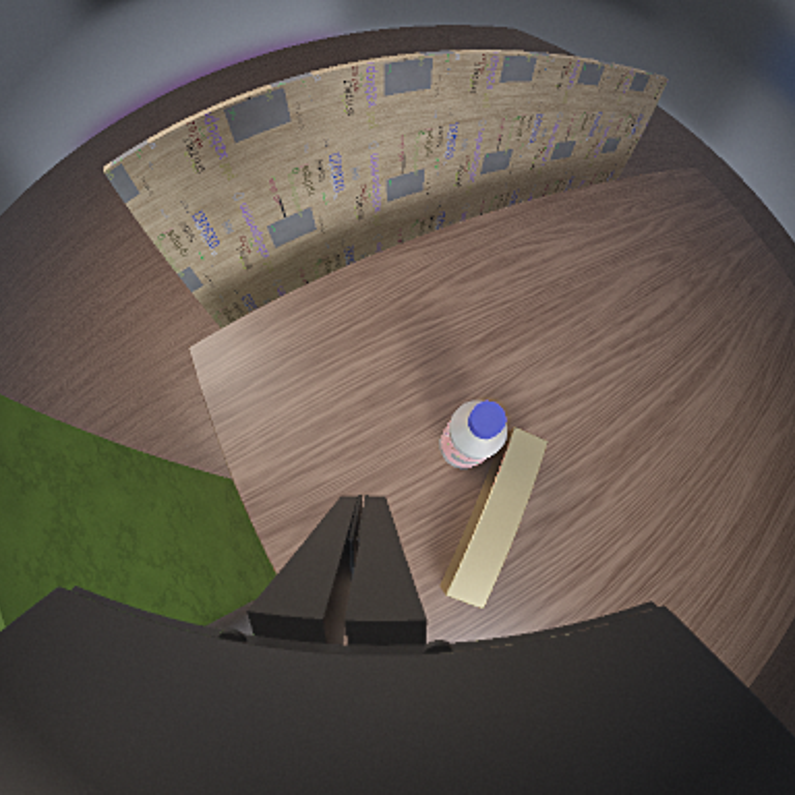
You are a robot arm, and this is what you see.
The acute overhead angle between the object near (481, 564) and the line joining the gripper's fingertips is 65 degrees.
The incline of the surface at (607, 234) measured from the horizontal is 0 degrees.
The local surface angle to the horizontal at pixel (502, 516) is 0 degrees.
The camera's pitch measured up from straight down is 19 degrees.
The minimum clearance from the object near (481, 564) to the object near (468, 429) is 1.0 centimeters.
